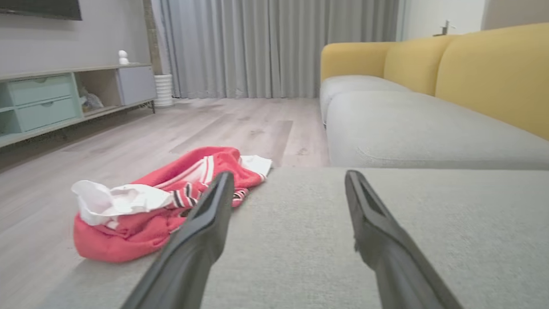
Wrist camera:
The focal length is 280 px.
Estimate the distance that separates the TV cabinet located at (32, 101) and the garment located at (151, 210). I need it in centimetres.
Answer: It comes to 196.0 centimetres.
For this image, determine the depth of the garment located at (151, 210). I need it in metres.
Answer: 0.313 metres.
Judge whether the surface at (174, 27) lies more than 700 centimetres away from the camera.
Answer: No.
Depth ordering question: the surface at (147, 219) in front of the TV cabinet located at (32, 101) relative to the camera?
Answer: Yes.
